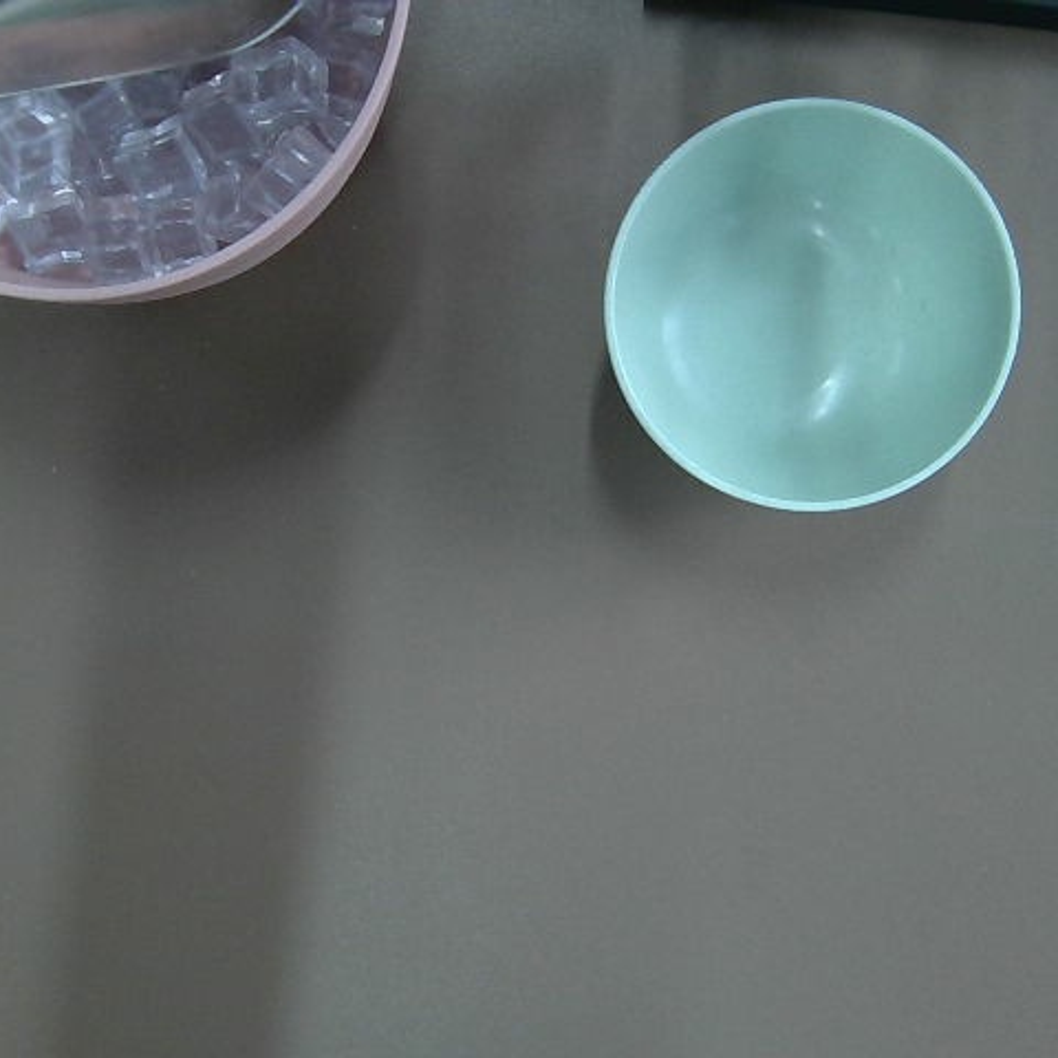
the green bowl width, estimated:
0.14 metres
